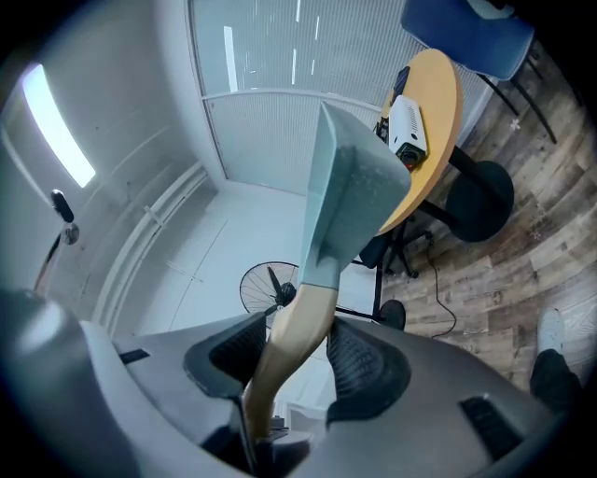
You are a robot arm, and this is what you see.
Operator: I need the depth offset of the surface at 263,183 relative to the surface at 413,246, please. (Unit: centimetres) Just the number.
Robot: 80.0
Operator: I need the depth offset of the surface at 221,192 relative to the surface at 291,120, please. (Unit: centimetres) Just the number.
Robot: 92.1
Operator: I need the depth offset of the surface at 229,135 relative to the surface at 382,320, please. (Unit: centimetres) Just the number.
Robot: 23.1
Operator: From where this photo was taken, how far away is the surface at 256,279? (Unit: centimetres) Just the number.
Robot: 114.6
